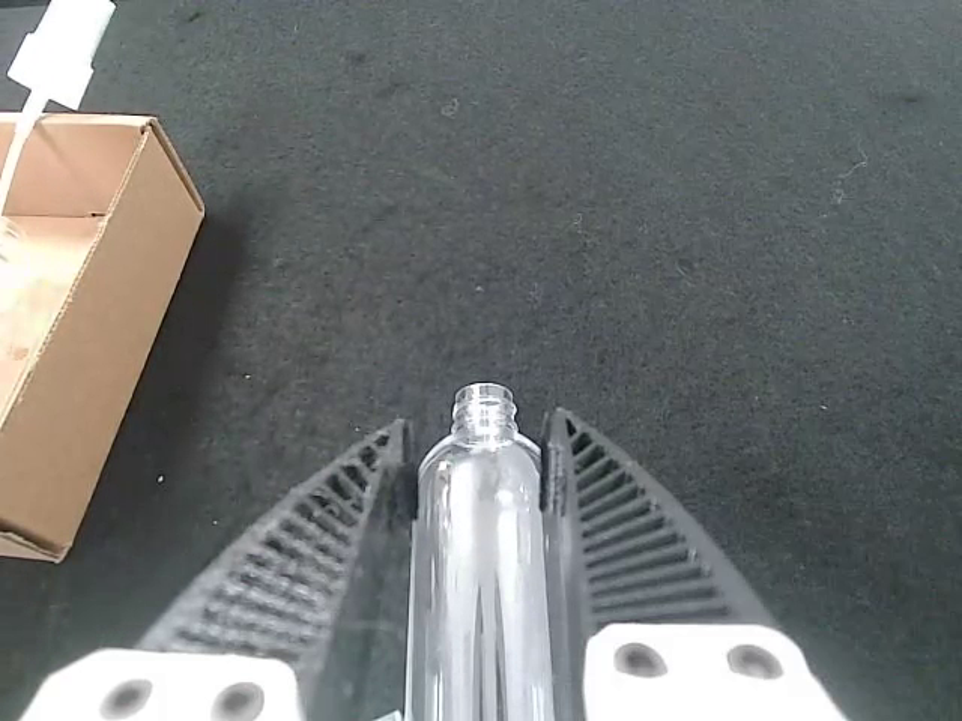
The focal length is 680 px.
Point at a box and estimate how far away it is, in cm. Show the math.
Position in the image: (92, 256)
Edge pixels: (84, 513), (110, 114)
Size in pixels = sqrt((110 - 84)^2 + (513 - 114)^2) = 400 px
True size: about 14.2 cm
Depth = focal length * true size / size in pixels = 680 * 14.2 / 400 = 24.1 cm
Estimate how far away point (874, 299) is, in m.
0.243
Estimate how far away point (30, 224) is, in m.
0.299
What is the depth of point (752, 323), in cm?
24.4
